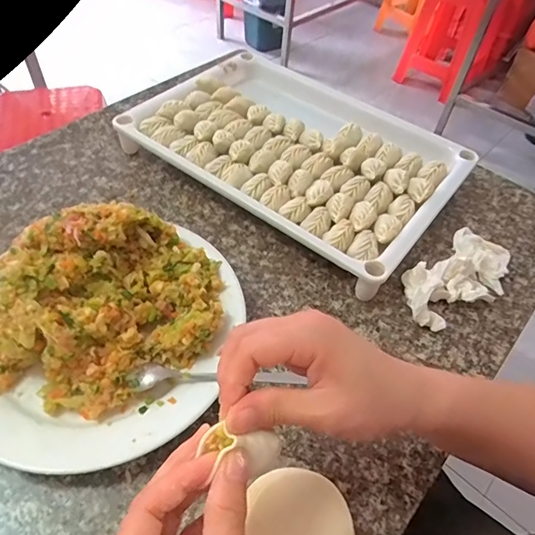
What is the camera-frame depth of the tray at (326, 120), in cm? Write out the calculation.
Edges: (123, 112), (388, 280)
Real span parallel to the image plane ≈ 39.4 cm
Span in the image = √((388 - 123)² + (280 - 112)²) = 314 px
Focal length ≈ 440 px
Depth = focal length × real span / span in the image = 440 × 39.4 / 314 = 55.2 cm
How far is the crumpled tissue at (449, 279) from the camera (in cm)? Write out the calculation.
Edges: (411, 312), (509, 251)
Real span parallel to the image plane ≈ 11.8 cm
Span in the image = √((509 - 411)² + (312 - 251)²) = 115 px
Depth = focal length × real span / span in the image = 440 × 11.8 / 115 = 45.1 cm
